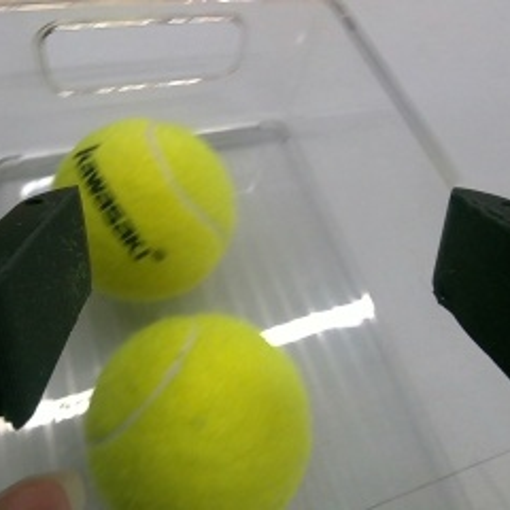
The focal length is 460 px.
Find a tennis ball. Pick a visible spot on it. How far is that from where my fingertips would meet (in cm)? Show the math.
Where the fingertips would meet: pixel (254, 235), depth: about 10.8 cm
Tennis ball: pixel (147, 173), depth: about 15.3 cm
Ahead = object depth - fingertip depth = 15.3 - 10.8 = 4.5 cm
Right of the fingertips: about -3.3 cm
Down from the fingertips: about -2.3 cm
Distance = sqrt(ahead^2 + right^2 + down^2) = sqrt(4.5^2 + (-3.3)^2 + (-2.3)^2) = 6.0 cm
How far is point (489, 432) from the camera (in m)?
0.190
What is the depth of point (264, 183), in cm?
23.3
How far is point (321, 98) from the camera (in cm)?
27.2
